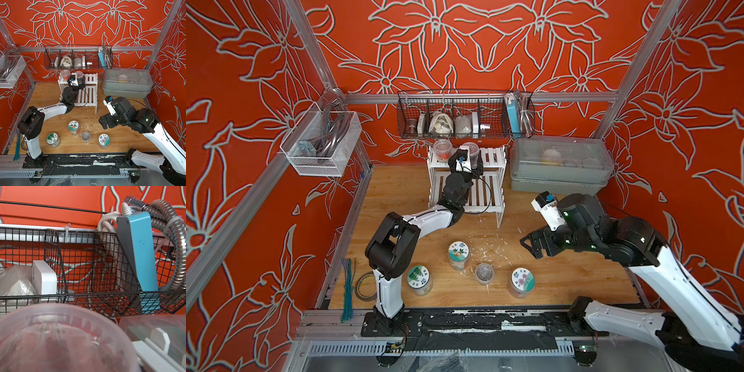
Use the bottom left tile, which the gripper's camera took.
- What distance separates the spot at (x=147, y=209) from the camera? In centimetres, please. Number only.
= 29.7
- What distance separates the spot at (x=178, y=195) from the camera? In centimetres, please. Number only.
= 47.4
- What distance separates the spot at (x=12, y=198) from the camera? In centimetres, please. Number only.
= 29.1
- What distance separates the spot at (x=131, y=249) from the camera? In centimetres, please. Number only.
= 27.9
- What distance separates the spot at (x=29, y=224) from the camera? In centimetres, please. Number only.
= 32.2
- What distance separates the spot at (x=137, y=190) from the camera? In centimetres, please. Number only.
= 41.7
